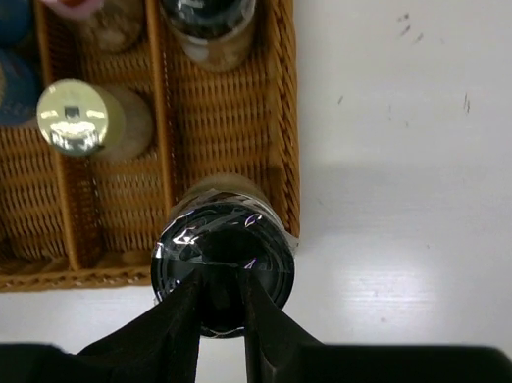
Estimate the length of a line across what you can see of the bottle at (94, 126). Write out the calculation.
Actual size ~ 4.3 cm
Edges: (91, 154), (99, 87)
Apparent size = sqrt((99 - 91)**2 + (154 - 87)**2) = 67 px
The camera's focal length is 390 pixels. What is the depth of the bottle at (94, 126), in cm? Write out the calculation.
Distance = focal length * actual size / apparent size = 390 * 4.3 / 67 = 25.0 cm
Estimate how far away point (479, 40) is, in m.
0.343
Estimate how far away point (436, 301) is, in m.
0.398
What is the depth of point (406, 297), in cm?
39.7
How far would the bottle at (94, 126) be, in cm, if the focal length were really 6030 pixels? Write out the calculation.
Distance = focal length * actual size / apparent size = 6030 * 4.3 / 67 = 387.0 cm
